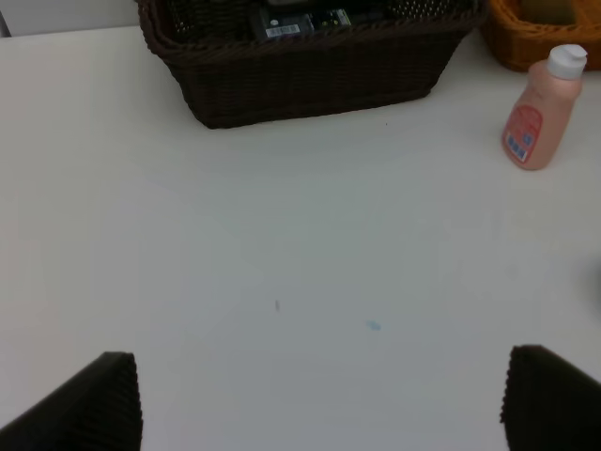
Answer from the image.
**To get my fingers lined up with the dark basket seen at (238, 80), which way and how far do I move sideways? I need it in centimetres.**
5.8 centimetres left

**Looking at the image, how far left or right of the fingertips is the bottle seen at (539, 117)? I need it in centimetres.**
19.7 centimetres right

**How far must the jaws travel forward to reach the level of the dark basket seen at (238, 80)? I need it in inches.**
15.7 inches

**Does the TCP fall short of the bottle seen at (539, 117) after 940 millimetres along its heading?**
No

